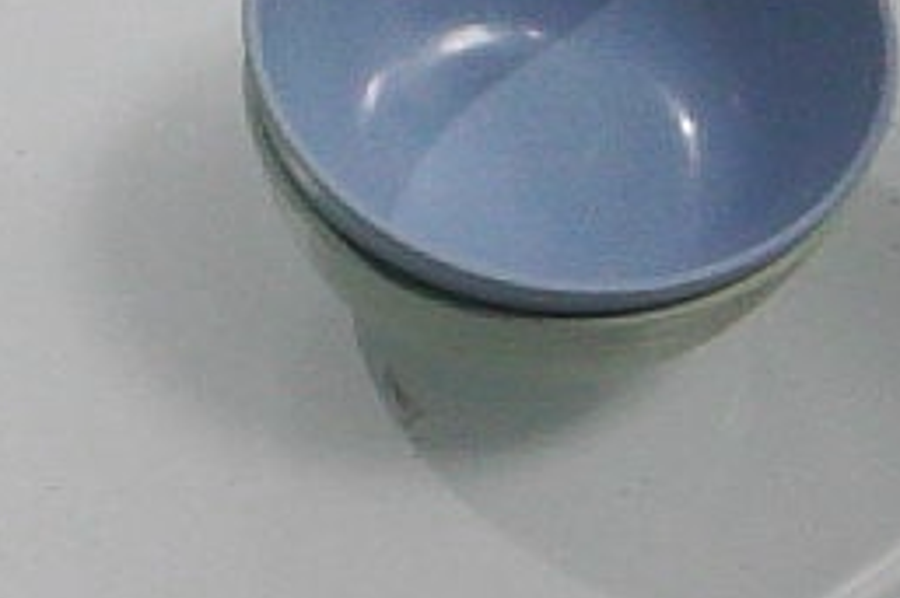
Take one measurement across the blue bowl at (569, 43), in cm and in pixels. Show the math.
True span ≈ 13.2 cm
Opposite edges: (246, 45), (891, 45)
Apparent span = 891 − 246 = 645 px
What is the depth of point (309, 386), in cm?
39.7
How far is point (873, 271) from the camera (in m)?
0.407
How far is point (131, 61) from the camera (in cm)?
44.8
